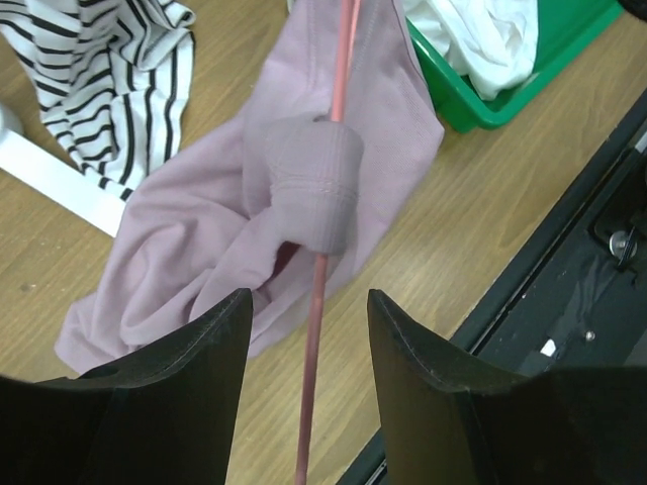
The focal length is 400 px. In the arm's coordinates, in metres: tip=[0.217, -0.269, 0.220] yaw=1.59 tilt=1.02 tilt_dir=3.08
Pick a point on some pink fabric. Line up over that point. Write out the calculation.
Pink fabric: pixel (284, 174)
Where the gripper would land: (288, 299)
Error right in the picture ~ -0.010 m
Error up in the picture ~ 0.048 m
Picture right, in the arm's axes = (cos(yaw), sin(yaw)) = (cos(1.59), sin(1.59)) = (-0.019, 1.000)
Picture up, in the arm's axes = (-sin(yaw), cos(yaw)) = (-1.000, -0.019)
Move = error right * picture right + error up * picture up = -0.010 * (-0.019, 1.000) + 0.048 * (-1.000, -0.019) = (-0.048, -0.011) m
Target = tip + move = (0.217, -0.269) + (-0.048, -0.011) = (0.169, -0.280) m
Length of the move = sqrt((-0.048)**2 + (-0.011)**2) = 0.049 m
Lined up to begin with (within 0.02 m)? 0.049 >= 0.02, so no
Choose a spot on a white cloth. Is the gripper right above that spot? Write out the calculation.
White cloth: pixel (108, 63)
Where the gripper would land: (288, 299)
Error right in the picture ~ -0.157 m
Error up in the picture ~ 0.202 m
Picture right, in the arm's axes = (cos(yaw), sin(yaw)) = (cos(1.59), sin(1.59)) = (-0.019, 1.000)
Picture up, in the arm's axes = (-sin(yaw), cos(yaw)) = (-1.000, -0.019)
Move = error right * picture right + error up * picture up = -0.157 * (-0.019, 1.000) + 0.202 * (-1.000, -0.019) = (-0.199, -0.161) m
Target = tip + move = (0.217, -0.269) + (-0.199, -0.161) = (0.018, -0.430) m
Length of the move = sqrt((-0.199)**2 + (-0.161)**2) = 0.256 m
Lined up (within 0.02 m)? 0.256 >= 0.02, so no
